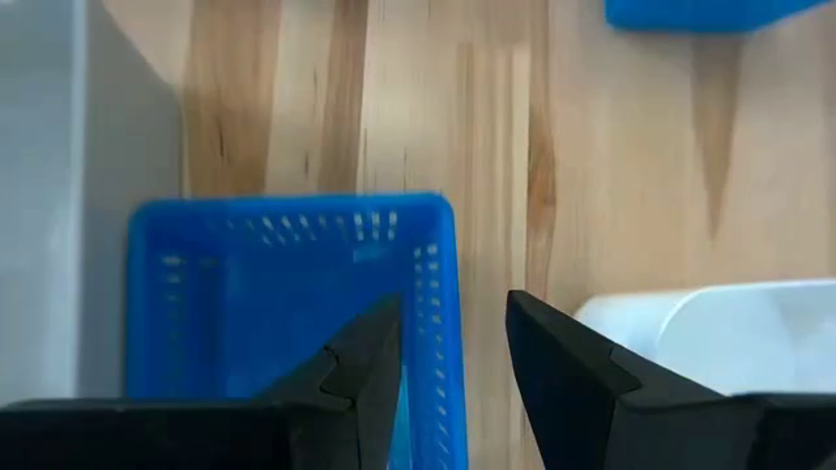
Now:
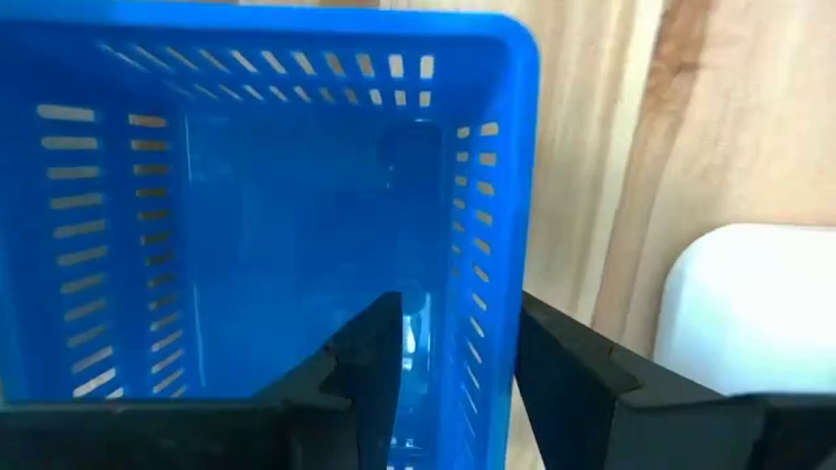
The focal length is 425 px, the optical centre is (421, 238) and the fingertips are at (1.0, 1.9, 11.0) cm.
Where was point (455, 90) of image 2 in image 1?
[409, 229]
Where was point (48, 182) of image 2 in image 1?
[161, 299]
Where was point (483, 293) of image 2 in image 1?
[442, 345]
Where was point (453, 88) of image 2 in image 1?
[408, 228]
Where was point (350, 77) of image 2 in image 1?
[347, 226]
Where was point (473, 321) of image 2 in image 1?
[438, 368]
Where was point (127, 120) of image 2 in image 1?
[199, 262]
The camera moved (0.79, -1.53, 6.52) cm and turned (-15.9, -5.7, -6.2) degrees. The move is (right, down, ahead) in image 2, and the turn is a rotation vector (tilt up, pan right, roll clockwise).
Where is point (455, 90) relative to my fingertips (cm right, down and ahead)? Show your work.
Same point in image 1: (409, 229)
Lens distortion: small
Corrected for the turn = (409, 229) rotated by (15.9, 5.7, 6.2) degrees = (460, 108)
Disparity in y = 108 - 90 = 18 px
Pixels from centre = 108 - 238 = -130 px
Depth = (focal length * move down - pixels from centre * move ahead) / disparity = (425 * (-1.53) - (-130) * 6.52) / 18 = (-650.25 - (-847.6)) / 18 = 197.35 / 18 = 11.0 cm
Right of the camera = (x - centre x) * depth / focal length = (455 - 421) * 11.0 / 425 = 0.9 cm
Down from the camera = (y - centre y) * depth / focal length = (90 - 238) * 11.0 / 425 = -3.8 cm
Offset = (right, down, depth) - fingertips = (0.9, -3.8, 11.0) - (1.0, 1.9, 11.0) = (-0.1, -5.7, 0.0) cm
If I closed now, would that point be between the fingertips? no
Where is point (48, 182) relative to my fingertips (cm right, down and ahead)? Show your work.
Same point in image 1: (161, 299)
Lens distortion: small
Corrected for the turn = (161, 299) rotated by (15.9, 5.7, 6.2) degrees = (216, 155)
Disparity in x = 216 - 48 = 168 px
Pixels from centre = 216 - 421 = -205 px
Depth = (focal length * move right - pixels from centre * move ahead) / disparity = (425 * 0.79 - (-205) * 6.52) / 168 = (335.75 - (-1336.6)) / 168 = 1672.35 / 168 = 10.0 cm
Right of the camera = (x - centre x) * depth / focal length = (48 - 421) * 10.0 / 425 = -8.8 cm
Down from the camera = (y - centre y) * depth / focal length = (182 - 238) * 10.0 / 425 = -1.3 cm
Offset = (right, down, depth) - fingertips = (-8.8, -1.3, 10.0) - (1.0, 1.9, 11.0) = (-9.8, -3.2, -1.0) cm
If I closed now, would that point be between the fingertips? no
